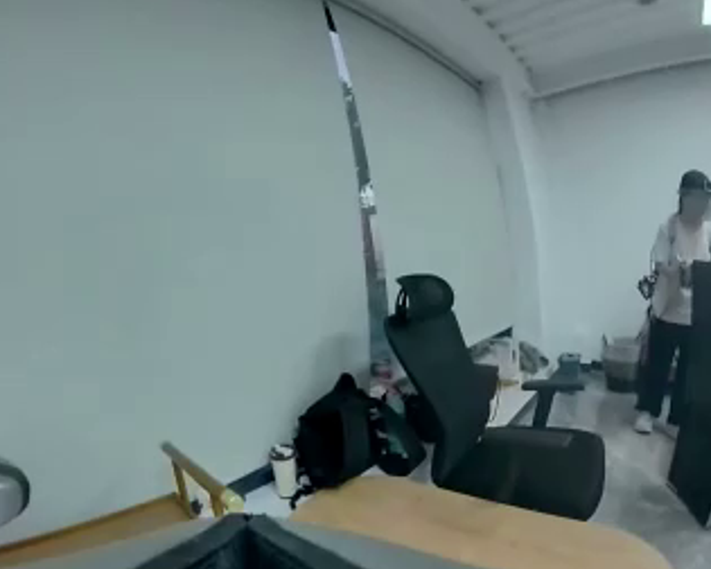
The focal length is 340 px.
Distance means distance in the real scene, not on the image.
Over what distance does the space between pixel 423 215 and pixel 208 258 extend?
4.165 ft

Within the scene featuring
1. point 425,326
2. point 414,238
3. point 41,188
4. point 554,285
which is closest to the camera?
point 41,188

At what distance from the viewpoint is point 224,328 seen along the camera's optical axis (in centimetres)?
102.1

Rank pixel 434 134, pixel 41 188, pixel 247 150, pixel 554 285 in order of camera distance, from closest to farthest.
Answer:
pixel 41 188 < pixel 247 150 < pixel 434 134 < pixel 554 285

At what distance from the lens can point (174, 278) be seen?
2.991ft

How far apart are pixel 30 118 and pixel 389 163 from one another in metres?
1.518

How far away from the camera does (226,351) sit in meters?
1.016

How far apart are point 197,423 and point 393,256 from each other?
1.167m

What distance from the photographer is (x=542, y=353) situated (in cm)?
273.5

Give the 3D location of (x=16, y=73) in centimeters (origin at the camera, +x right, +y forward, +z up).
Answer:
(-86.7, 59.8, 66.7)

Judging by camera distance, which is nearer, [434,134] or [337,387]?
[337,387]

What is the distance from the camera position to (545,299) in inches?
112.08

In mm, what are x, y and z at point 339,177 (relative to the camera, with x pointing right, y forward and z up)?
(-58, 1521, 470)

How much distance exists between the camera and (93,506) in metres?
0.603

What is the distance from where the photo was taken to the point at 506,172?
9.496 feet

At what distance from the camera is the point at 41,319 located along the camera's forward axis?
60.7 centimetres

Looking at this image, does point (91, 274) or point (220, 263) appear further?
point (220, 263)

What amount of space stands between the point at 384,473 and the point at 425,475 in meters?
0.189

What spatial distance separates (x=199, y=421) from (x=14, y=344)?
1.920 ft

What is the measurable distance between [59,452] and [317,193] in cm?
129.1

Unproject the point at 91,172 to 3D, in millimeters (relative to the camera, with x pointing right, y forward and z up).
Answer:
(-698, 754, 348)

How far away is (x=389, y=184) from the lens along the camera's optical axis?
1737 millimetres

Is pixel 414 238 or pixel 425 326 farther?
pixel 414 238
